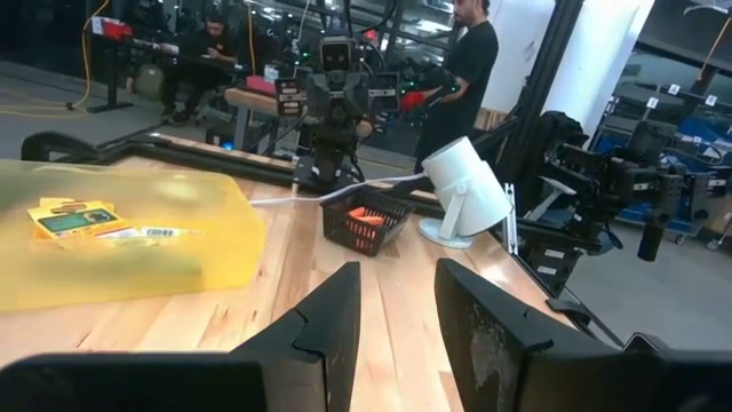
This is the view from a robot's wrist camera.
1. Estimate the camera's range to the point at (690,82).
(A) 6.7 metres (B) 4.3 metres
B
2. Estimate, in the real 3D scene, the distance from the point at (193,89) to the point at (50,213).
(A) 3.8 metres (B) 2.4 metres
A
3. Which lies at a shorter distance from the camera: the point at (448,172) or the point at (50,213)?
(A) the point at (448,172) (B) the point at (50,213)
B
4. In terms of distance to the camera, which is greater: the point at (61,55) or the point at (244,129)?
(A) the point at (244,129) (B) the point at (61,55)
B
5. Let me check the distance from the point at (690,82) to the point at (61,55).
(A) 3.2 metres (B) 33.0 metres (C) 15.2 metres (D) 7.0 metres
D
